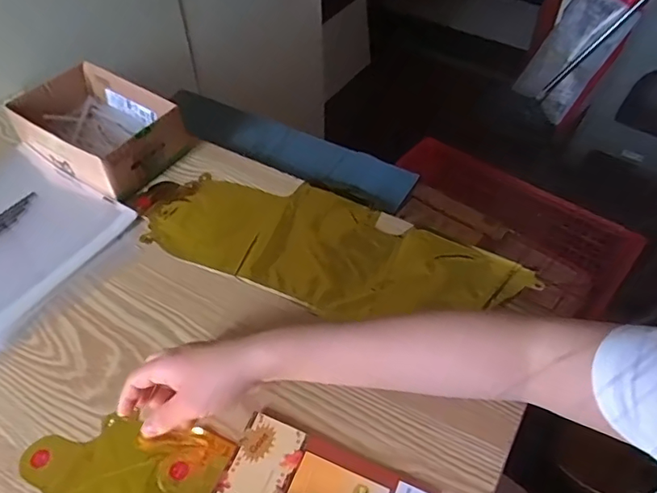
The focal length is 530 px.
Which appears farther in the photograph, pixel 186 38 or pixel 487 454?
pixel 186 38

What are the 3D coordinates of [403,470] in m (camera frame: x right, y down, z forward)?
(0.061, 0.184, 0.437)

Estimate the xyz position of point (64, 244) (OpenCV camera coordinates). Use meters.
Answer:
(-0.300, -0.002, 0.606)

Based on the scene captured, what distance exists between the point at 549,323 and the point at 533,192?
74.9cm

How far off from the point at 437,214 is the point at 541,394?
0.796m

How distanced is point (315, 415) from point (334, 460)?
4.4 cm

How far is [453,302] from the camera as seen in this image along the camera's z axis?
550 millimetres

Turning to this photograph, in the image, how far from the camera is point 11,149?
707mm

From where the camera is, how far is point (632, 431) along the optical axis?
0.335 meters

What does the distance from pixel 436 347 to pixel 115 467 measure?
27.8cm

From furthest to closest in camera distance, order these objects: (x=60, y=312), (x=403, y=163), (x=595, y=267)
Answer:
(x=403, y=163) → (x=595, y=267) → (x=60, y=312)

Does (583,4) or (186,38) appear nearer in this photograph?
(186,38)

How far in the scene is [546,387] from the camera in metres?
0.390

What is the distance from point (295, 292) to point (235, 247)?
9.2 centimetres

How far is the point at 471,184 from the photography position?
1133mm

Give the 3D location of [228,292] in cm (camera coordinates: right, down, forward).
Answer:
(-10.4, 4.8, 55.7)

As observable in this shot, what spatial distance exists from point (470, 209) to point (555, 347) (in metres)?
0.812

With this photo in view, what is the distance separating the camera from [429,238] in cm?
59.1

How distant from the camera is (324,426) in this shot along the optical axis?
0.462m

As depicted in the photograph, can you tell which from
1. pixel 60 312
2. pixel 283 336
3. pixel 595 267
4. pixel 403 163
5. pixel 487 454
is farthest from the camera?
pixel 403 163

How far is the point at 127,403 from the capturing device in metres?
0.434

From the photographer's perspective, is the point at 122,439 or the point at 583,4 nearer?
the point at 122,439

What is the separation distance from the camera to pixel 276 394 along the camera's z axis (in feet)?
1.579
